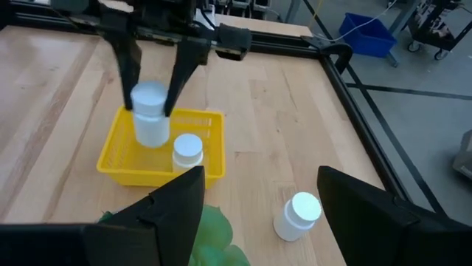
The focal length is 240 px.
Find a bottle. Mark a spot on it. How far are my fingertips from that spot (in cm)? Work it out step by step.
Where the fingertips would meet: at (260, 175), depth ≈ 10.9 cm
Bottle: at (299, 215), depth ≈ 27.2 cm
Ahead = object depth − fingertip depth = 27.2 − 10.9 = 16.3 cm
Right of the fingertips ≈ 6.0 cm
Down from the fingertips ≈ 7.3 cm
Total distance = √(ahead² + right² + down²) = √(16.3² + 6.0² + 7.3²) = 18.8 cm
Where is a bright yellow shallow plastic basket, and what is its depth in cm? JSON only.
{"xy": [136, 165], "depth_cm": 35.0}
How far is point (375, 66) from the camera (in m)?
2.416
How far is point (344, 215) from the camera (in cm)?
8.3
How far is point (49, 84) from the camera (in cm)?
41.7
